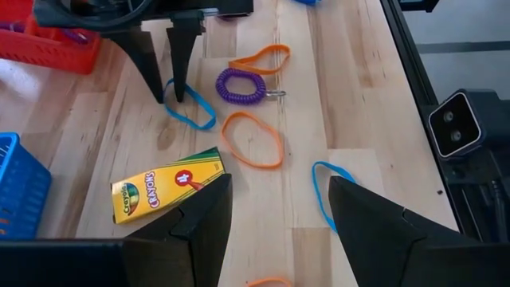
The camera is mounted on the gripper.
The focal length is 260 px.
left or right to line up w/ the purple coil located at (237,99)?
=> Left for the purple coil located at (237,99).
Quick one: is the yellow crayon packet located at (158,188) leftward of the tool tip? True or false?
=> True.
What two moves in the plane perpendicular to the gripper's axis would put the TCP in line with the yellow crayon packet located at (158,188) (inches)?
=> Go 3.7 inches left and 2.1 inches down.
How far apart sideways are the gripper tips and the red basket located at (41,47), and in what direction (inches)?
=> Maybe 8.6 inches left.
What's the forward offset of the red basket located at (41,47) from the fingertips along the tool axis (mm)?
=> 168 millimeters or so.
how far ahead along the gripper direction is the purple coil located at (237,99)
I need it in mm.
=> 166 millimeters forward.
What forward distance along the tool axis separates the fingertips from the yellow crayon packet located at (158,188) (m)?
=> 0.096 meters or so.
